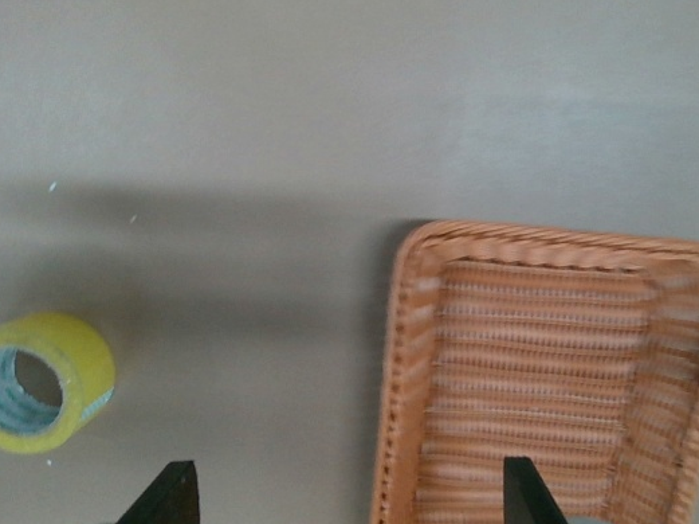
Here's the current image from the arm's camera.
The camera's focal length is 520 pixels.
**Question:** For someone standing behind the camera and looking the same way, is the basket seen at [574, 351] to their left or right?
**Answer:** right

**Question:** Would the basket seen at [574, 351] appear on the left or right if this photo were shown mirrored?
**Answer:** left

**Question:** To get rid of the tape with a single half-width crop, which side should I cut away, left or right?
**Answer:** left

